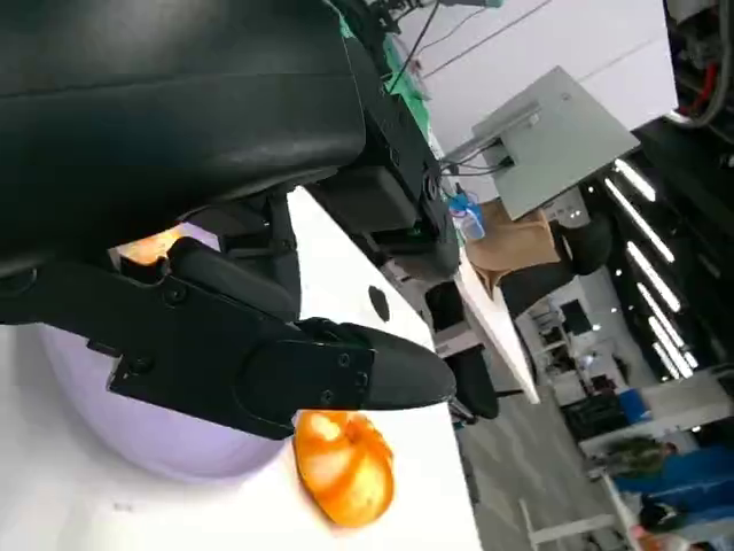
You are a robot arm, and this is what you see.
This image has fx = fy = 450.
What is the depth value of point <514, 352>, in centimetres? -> 129.7 centimetres
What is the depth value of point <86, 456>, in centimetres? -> 21.1 centimetres
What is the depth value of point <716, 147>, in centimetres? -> 396.2 centimetres
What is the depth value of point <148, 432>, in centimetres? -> 24.0 centimetres
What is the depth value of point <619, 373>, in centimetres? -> 541.0 centimetres
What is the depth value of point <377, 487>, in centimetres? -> 34.5 centimetres
